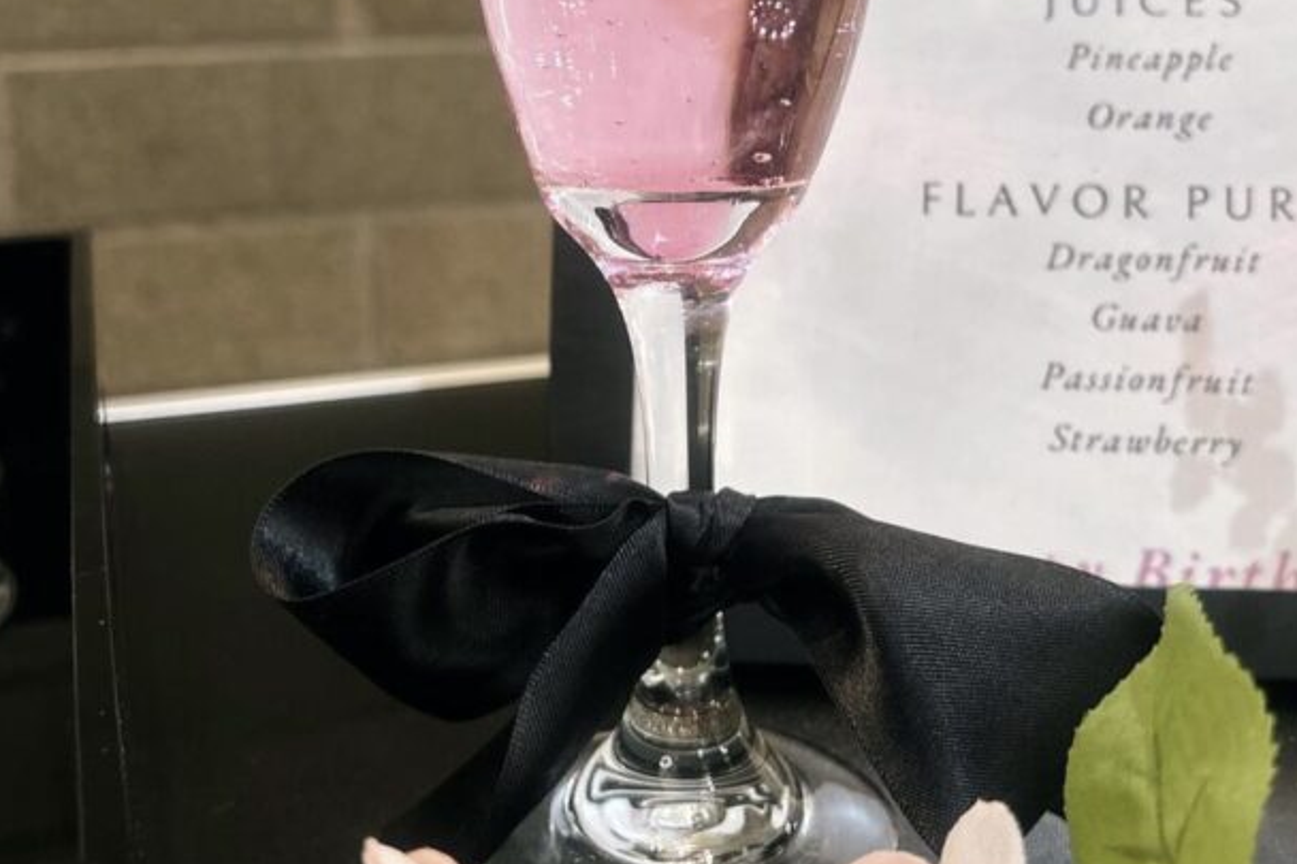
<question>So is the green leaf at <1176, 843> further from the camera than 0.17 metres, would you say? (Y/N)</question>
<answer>Y</answer>
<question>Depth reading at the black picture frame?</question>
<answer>0.442 metres</answer>
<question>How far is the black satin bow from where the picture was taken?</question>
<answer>0.370 metres</answer>
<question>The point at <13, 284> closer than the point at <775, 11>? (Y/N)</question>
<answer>N</answer>
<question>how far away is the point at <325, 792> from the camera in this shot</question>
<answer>0.410 metres</answer>
